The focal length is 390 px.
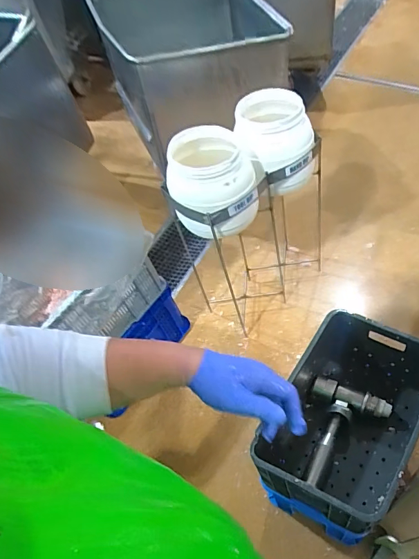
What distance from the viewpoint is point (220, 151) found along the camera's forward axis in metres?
1.40

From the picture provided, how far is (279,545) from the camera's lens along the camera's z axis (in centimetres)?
108.4

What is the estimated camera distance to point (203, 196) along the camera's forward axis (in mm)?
1275

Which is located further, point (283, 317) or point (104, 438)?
point (283, 317)

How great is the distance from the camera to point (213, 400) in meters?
0.43

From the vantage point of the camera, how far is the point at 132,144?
2.66m

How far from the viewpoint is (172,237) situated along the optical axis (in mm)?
2070

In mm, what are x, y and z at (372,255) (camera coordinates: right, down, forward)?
(770, -103, 1788)

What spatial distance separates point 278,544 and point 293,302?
1.02 metres

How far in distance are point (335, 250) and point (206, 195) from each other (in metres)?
0.83

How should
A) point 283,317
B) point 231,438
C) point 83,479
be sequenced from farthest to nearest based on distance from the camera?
point 283,317
point 231,438
point 83,479

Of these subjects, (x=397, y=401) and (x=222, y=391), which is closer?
(x=222, y=391)

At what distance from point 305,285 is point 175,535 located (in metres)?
1.62

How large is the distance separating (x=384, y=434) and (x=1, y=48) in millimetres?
2144

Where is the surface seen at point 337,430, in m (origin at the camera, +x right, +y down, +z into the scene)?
(0.378, 0.448, 1.041)

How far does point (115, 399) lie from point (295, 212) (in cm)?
164.0

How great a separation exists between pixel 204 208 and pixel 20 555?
3.739 ft

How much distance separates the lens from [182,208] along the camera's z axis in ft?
4.39

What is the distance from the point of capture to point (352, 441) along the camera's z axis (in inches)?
40.39

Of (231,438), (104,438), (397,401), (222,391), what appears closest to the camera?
(104,438)

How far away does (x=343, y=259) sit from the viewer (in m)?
1.81

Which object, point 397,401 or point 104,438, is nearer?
point 104,438

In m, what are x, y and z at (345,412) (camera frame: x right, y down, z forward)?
(0.397, 0.387, 1.031)
